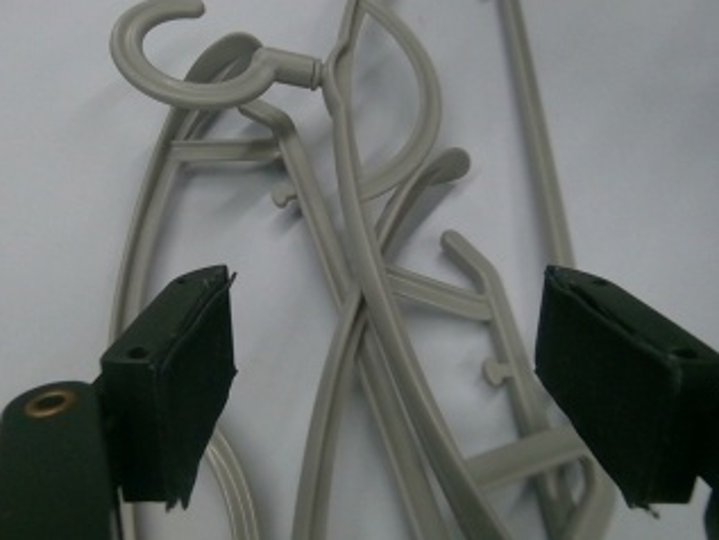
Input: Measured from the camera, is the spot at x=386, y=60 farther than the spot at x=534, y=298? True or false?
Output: True
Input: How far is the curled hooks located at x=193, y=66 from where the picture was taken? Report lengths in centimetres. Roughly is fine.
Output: That's 22 cm.
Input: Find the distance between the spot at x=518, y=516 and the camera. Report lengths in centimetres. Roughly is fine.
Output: Roughly 17 cm from the viewpoint.
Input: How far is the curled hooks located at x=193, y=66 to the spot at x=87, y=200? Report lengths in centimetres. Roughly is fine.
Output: I get 8 cm.
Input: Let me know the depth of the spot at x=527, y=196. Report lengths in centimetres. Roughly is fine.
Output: The camera is 22 cm from the spot at x=527, y=196.
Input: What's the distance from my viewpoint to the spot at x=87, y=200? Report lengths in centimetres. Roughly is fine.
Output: 22 cm from the camera.
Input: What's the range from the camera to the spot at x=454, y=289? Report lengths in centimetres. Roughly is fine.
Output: The depth is 19 cm.
